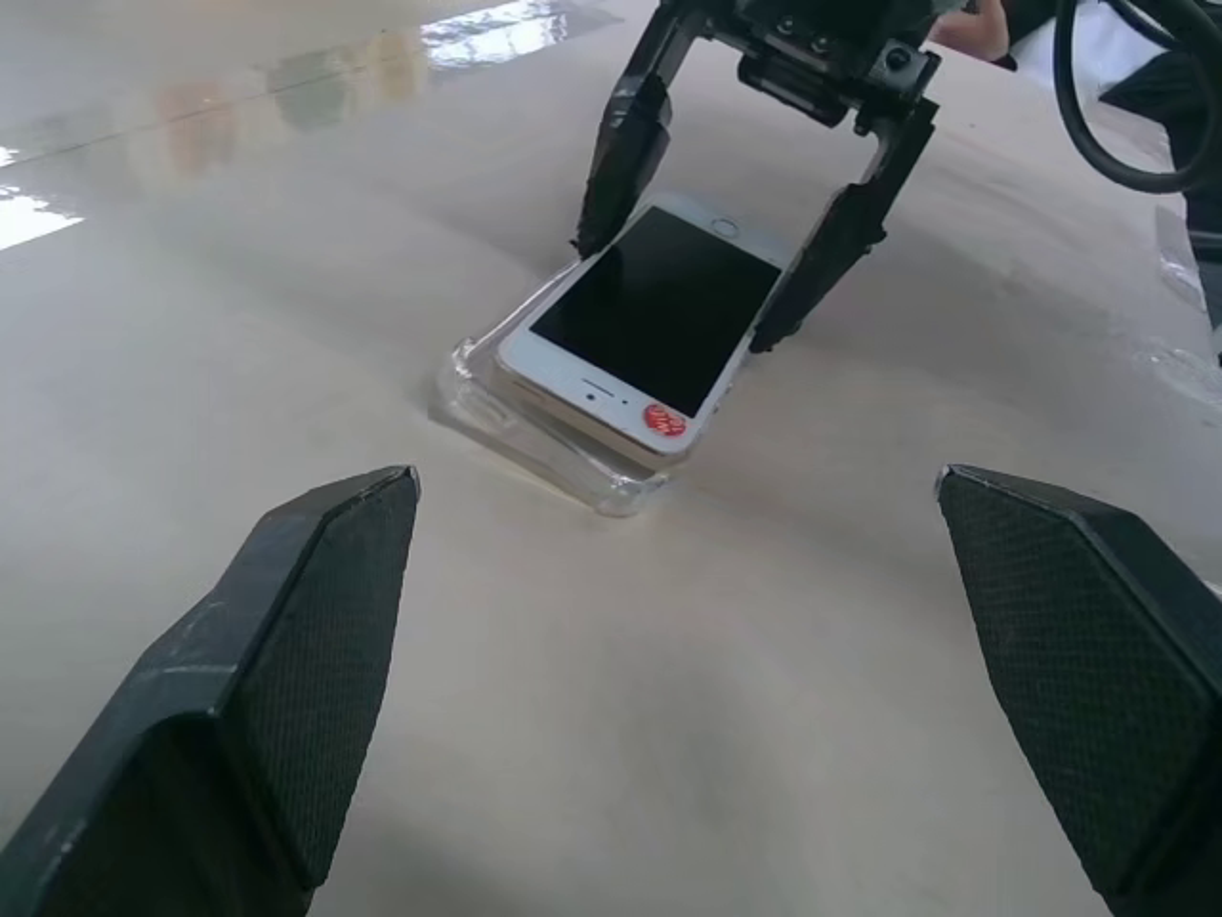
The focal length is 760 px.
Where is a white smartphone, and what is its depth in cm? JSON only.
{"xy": [634, 348], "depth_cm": 20.0}
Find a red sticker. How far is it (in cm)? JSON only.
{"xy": [663, 421], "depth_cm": 18.4}
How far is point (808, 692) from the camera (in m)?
0.142
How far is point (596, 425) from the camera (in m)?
0.181
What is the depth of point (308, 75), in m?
0.282
